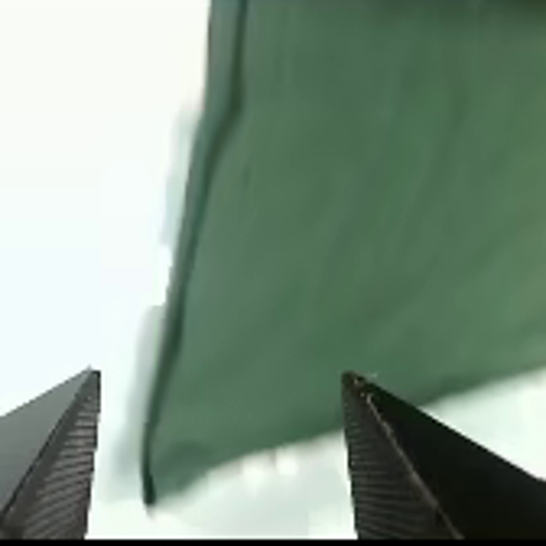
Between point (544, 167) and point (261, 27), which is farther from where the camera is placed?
point (544, 167)

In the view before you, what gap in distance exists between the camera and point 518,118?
317 millimetres

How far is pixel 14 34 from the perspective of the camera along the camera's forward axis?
0.665 feet

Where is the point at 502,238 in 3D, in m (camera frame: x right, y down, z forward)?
(0.102, -0.015, 0.355)

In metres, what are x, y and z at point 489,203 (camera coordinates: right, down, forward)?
(0.091, -0.030, 0.336)

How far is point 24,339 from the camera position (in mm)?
256

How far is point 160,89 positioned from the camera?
0.232 meters

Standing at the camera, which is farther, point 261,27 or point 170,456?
point 170,456

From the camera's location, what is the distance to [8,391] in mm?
265

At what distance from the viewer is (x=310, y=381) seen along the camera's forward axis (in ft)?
1.130

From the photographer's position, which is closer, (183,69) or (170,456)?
(183,69)

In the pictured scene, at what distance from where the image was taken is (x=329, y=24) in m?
0.249

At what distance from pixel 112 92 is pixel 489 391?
0.934 ft

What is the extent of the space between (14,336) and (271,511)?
0.617 feet

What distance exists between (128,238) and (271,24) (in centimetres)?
8.1

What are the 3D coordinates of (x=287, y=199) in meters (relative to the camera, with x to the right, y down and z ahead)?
(0.005, -0.026, 0.278)

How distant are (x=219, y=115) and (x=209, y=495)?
187 mm

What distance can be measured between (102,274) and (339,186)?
0.092m

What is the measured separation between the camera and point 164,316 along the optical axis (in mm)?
280

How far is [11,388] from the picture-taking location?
0.868ft

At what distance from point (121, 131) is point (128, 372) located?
96 mm
